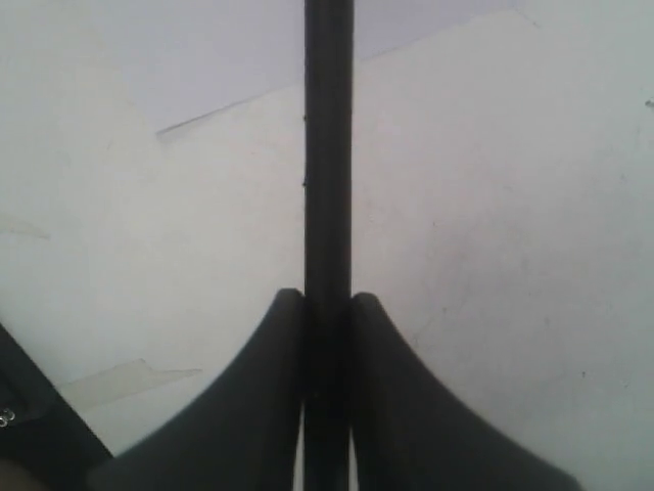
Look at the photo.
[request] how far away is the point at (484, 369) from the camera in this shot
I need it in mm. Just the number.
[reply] 263
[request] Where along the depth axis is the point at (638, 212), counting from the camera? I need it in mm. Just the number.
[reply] 226
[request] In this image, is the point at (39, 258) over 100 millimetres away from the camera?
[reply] yes
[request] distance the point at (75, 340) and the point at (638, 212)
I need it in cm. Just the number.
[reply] 27.8
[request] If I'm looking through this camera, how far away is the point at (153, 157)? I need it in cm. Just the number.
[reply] 22.1
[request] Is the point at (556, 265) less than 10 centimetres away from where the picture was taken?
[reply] no
